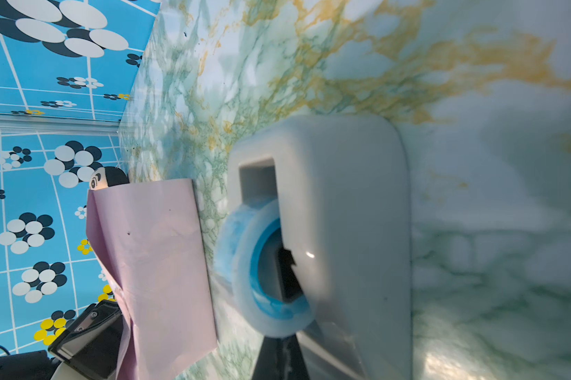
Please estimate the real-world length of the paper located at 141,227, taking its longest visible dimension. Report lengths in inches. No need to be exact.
7
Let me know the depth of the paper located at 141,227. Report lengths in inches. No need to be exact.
9
